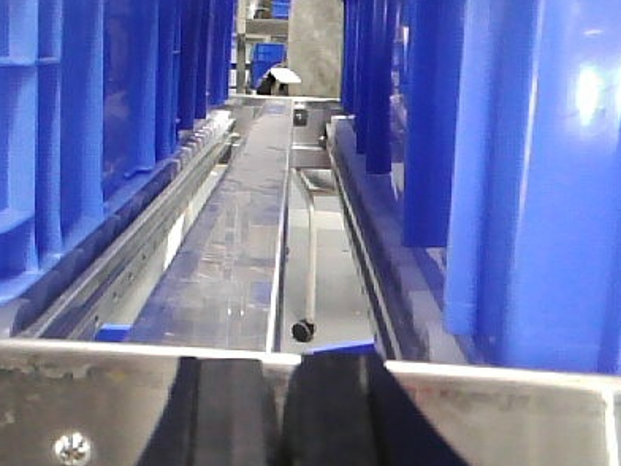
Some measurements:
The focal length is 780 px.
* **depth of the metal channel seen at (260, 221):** 14 in
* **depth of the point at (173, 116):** 23 in
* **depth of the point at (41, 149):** 12 in
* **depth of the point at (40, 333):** 11 in
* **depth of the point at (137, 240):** 17 in
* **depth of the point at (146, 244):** 19 in
